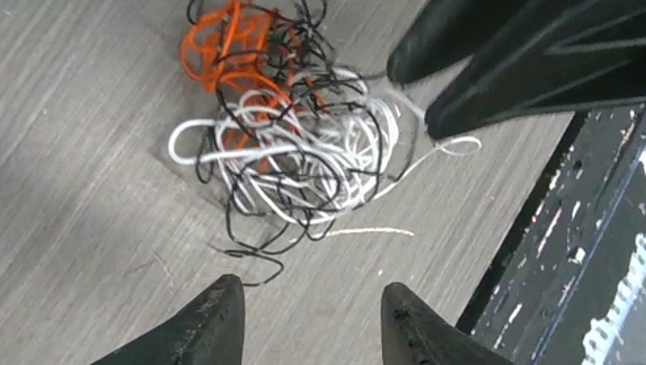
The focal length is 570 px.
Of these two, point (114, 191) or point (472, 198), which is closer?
point (114, 191)

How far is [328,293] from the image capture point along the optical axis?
1.032 ft

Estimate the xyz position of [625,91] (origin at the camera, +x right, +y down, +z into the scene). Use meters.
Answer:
(0.090, -0.027, 0.171)

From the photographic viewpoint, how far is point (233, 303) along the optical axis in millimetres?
127

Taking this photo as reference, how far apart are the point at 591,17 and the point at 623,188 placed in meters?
0.31

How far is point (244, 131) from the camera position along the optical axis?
28.7 cm

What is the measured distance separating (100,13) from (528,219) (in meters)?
0.29

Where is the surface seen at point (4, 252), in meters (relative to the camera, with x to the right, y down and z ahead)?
(-0.138, 0.031, 0.242)

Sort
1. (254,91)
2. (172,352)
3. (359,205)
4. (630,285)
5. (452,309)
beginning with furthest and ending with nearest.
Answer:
(630,285) > (452,309) > (359,205) > (254,91) > (172,352)

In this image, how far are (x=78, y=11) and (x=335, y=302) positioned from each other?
194 mm

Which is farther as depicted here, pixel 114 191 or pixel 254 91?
pixel 254 91

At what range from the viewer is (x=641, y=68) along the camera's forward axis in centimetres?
17.2

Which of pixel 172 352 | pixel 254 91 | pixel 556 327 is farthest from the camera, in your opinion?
pixel 556 327

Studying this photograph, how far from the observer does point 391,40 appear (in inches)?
12.91

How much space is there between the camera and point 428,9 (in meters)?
0.17

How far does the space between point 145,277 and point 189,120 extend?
7.9 cm

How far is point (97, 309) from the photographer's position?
0.26m

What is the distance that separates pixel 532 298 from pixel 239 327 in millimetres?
299

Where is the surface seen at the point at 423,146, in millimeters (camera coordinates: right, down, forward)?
(60, -21, 340)

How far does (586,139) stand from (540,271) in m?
0.10

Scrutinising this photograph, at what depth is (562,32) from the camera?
148 millimetres

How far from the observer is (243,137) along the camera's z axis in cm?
29.0

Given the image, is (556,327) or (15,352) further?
(556,327)
